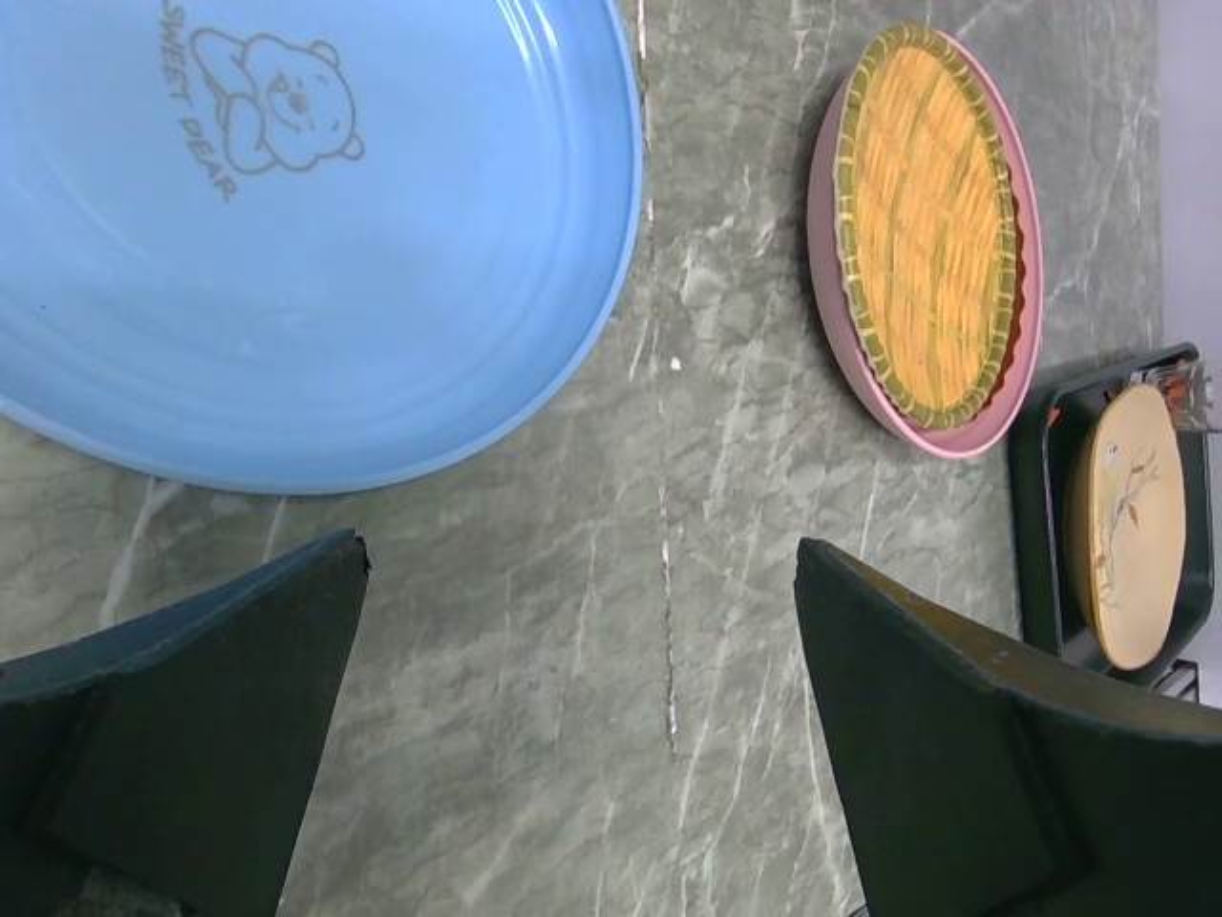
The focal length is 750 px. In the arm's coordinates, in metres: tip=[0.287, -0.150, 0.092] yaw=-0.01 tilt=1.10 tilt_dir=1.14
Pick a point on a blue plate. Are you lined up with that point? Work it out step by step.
Blue plate: at (316, 247)
Going straight down, the gripper lands at: (408, 539)
Offset right in the picture ≈ -0.032 m
Offset up in the picture ≈ 0.076 m
Picture right, in the arm's axes = (cos(yaw), sin(yaw)) = (cos(-0.01), sin(-0.01)) = (1.000, -0.010)
Picture up, in the arm's axes = (-sin(yaw), cos(yaw)) = (0.010, 1.000)
Move = offset right × picture right + offset up × picture up = -0.032 × (1.000, -0.010) + 0.076 × (0.010, 1.000) = (-0.031, 0.076) m
New position = tip + move = (0.287, -0.150) + (-0.031, 0.076) = (0.256, -0.074) m
Distance to move = √((-0.031)² + 0.076²) = 0.082 m
Lined up (within 0.02 m)? 0.082 ≥ 0.02, so no
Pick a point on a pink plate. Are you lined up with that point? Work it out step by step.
Pink plate: at (986, 428)
Going straight down, the gripper lands at: (408, 539)
Offset right in the picture ≈ 0.290 m
Offset up in the picture ≈ 0.053 m
Picture right, in the arm's axes = (cos(yaw), sin(yaw)) = (cos(-0.01), sin(-0.01)) = (1.000, -0.010)
Picture up, in the arm's axes = (-sin(yaw), cos(yaw)) = (0.010, 1.000)
Move = offset right × picture right + offset up × picture up = 0.290 × (1.000, -0.010) + 0.053 × (0.010, 1.000) = (0.291, 0.050) m
New position = tip + move = (0.287, -0.150) + (0.291, 0.050) = (0.578, -0.100) m
Distance to move = √(0.291² + 0.050²) = 0.295 m
Lined up (within 0.02 m)? 0.295 ≥ 0.02, so no
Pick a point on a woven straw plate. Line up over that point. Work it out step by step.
Woven straw plate: at (927, 239)
Going straight down, the gripper lands at: (408, 539)
Offset right in the picture ≈ 0.250 m
Offset up in the picture ≈ 0.143 m
Picture right, in the arm's axes = (cos(yaw), sin(yaw)) = (cos(-0.01), sin(-0.01)) = (1.000, -0.010)
Picture up, in the arm's axes = (-sin(yaw), cos(yaw)) = (0.010, 1.000)
Move = offset right × picture right + offset up × picture up = 0.250 × (1.000, -0.010) + 0.143 × (0.010, 1.000) = (0.251, 0.140) m
New position = tip + move = (0.287, -0.150) + (0.251, 0.140) = (0.538, -0.010) m
Distance to move = √(0.251² + 0.140²) = 0.287 m
Lined up before the move (within 0.02 m)? 0.287 ≥ 0.02, so no
